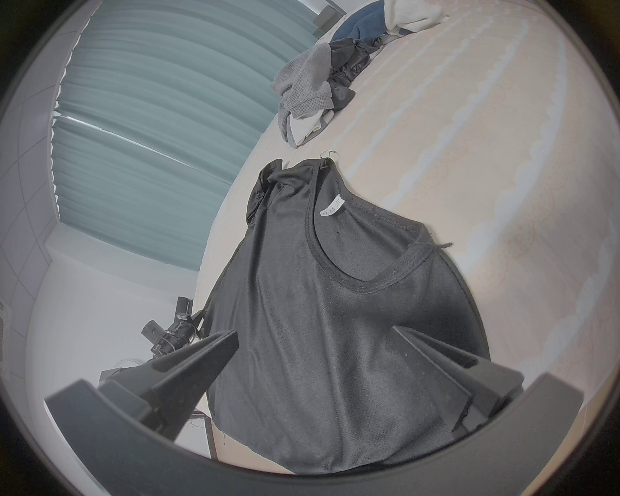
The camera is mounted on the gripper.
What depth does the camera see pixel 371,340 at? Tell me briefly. Roughly 10.7 centimetres from the viewpoint.
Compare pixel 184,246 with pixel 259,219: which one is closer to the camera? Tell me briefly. Pixel 259,219.
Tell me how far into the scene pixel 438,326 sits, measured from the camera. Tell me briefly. Around 7.9 centimetres.
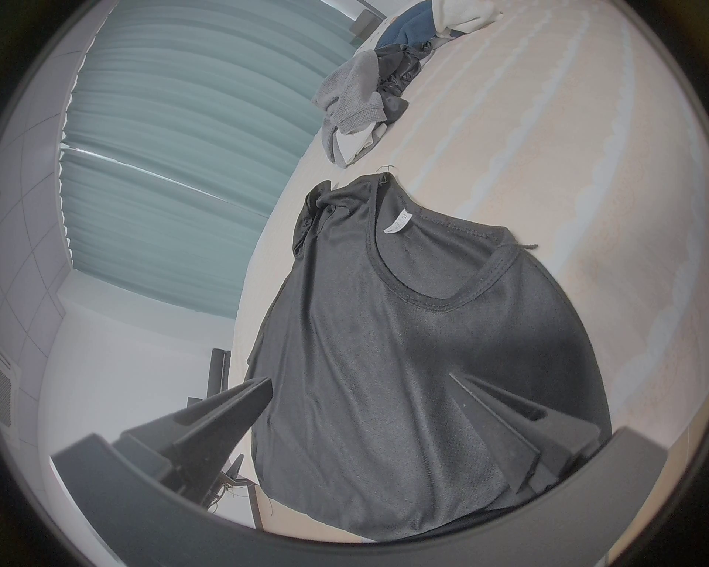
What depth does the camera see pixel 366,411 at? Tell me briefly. Roughly 15.1 centimetres from the viewpoint.
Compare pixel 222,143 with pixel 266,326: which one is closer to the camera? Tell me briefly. Pixel 266,326.
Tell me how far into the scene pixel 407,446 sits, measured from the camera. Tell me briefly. Around 10.8 centimetres.
